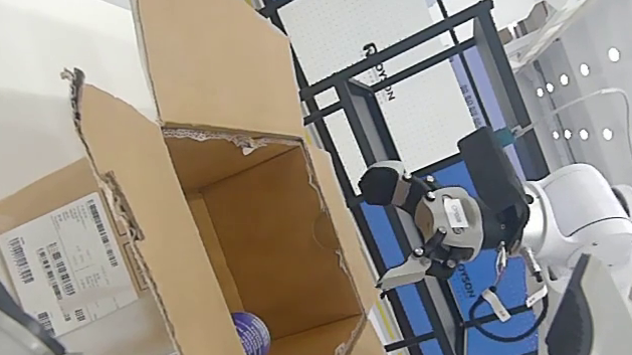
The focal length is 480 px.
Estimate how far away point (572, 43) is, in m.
6.095
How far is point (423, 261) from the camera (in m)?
0.463
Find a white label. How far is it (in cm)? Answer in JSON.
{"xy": [65, 263], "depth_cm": 31.7}
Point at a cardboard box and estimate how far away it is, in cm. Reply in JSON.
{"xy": [222, 208], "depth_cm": 61.9}
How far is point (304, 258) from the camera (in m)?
0.602
